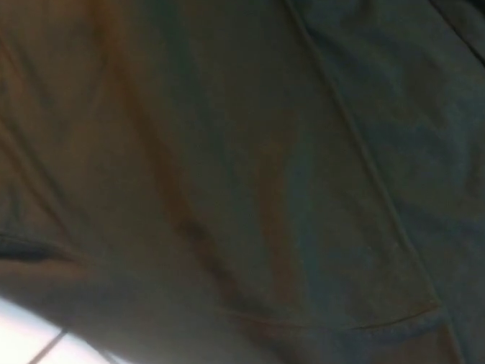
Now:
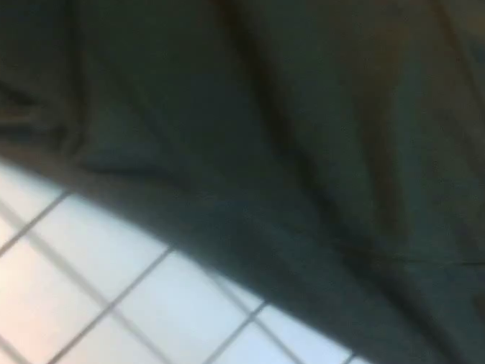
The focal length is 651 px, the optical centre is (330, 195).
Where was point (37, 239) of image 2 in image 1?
out of view
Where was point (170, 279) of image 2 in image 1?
[64, 362]
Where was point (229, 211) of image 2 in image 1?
[126, 290]
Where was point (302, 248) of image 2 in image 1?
[200, 322]
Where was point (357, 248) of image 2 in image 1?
[255, 319]
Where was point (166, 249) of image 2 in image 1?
[60, 331]
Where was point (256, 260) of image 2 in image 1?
[153, 337]
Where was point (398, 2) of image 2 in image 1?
[288, 85]
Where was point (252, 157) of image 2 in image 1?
[149, 236]
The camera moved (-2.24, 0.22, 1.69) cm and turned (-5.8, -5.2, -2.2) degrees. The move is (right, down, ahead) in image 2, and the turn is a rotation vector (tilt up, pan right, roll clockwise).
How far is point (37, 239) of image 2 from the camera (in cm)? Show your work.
In image 1: out of view, so can't triangulate
Depth ≈ 28.3 cm
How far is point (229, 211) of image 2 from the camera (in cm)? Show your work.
In image 1: (126, 290)
Lens distortion: small
With the camera's turn undone = (126, 290) rotated by (5.8, 5.2, 2.2) degrees = (189, 215)
Shift in x = 189 − 229 = -40 px
Pixels from centre = 189 − 330 = -141 px
Depth = (focal length × move right − pixels from centre × move ahead) / shift = (651 × (-2.24) − (-141) × 1.69) / (-40) = (-1458.24 − (-238.29)) / (-40) = -1219.95 / (-40) = 30.5 cm
